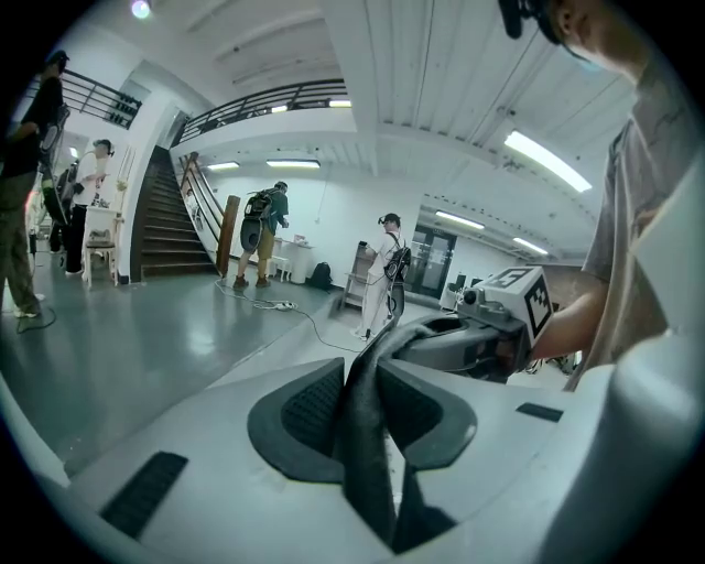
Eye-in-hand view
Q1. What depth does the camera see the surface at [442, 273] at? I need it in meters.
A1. 5.60m

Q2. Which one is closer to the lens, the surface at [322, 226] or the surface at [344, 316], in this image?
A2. the surface at [344, 316]

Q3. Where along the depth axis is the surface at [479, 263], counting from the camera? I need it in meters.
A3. 5.12m

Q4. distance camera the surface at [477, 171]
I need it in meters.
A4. 2.05m

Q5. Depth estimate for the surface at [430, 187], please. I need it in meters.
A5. 3.23m

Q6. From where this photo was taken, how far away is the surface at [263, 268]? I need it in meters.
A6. 2.25m

